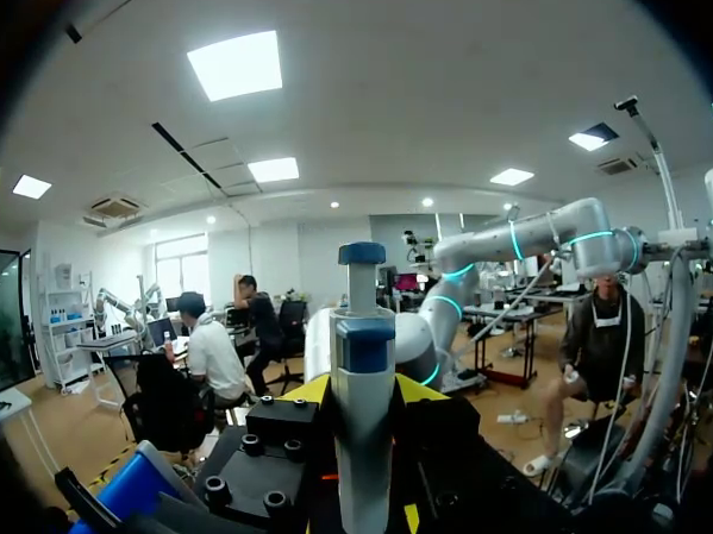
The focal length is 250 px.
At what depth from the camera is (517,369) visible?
89.44 inches

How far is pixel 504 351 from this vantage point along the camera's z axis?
2.902 meters

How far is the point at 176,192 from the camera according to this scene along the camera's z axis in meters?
2.802

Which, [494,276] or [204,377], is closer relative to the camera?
[204,377]

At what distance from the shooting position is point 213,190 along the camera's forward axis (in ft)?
10.364

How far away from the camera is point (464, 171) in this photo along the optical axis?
348.4cm

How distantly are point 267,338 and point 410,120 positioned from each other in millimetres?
2572

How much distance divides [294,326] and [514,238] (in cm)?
246.3

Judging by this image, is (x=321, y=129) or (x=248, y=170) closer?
(x=321, y=129)

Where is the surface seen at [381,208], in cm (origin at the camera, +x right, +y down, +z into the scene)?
(50.9, -120.1, 508.8)

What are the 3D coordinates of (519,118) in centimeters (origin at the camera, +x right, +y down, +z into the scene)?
(165.1, -156.8, 186.1)

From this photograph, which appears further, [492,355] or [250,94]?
[492,355]

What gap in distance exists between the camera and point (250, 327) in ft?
7.899

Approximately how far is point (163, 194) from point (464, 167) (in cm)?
439.2

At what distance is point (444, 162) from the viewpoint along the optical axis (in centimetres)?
316.8

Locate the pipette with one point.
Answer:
(363,429)

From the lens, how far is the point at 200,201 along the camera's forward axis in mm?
3413

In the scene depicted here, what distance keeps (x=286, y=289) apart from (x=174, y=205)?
2772mm
